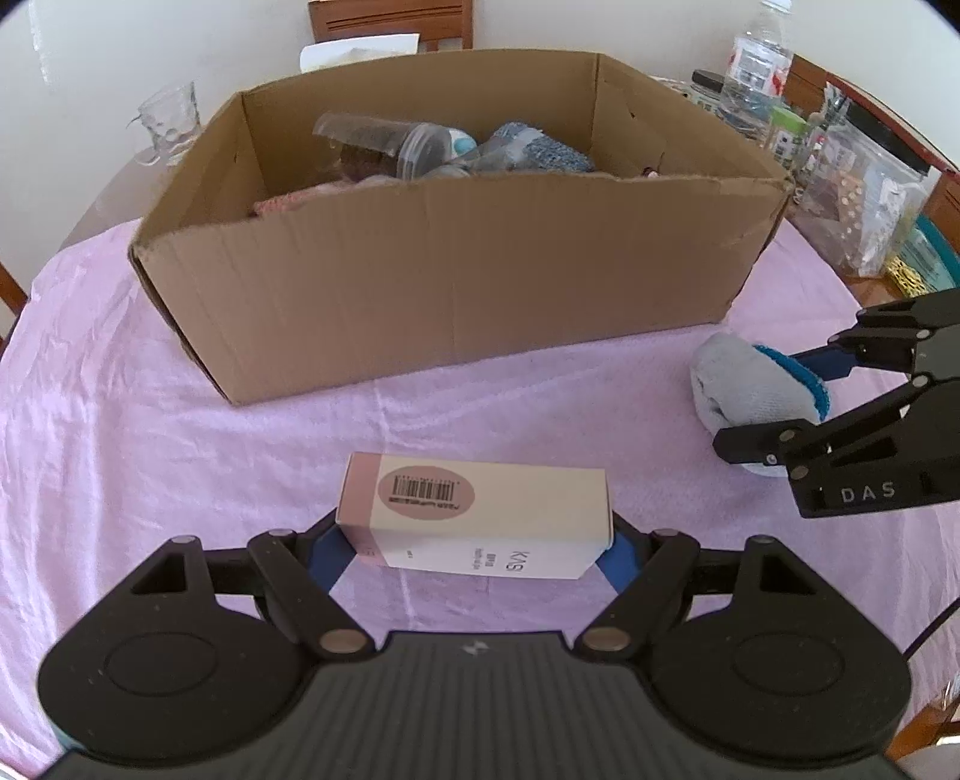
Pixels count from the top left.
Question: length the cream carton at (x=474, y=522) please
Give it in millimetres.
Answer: 77 mm

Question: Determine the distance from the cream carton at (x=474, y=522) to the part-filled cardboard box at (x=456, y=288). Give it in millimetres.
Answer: 94 mm

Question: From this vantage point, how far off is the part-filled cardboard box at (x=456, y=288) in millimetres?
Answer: 171 mm

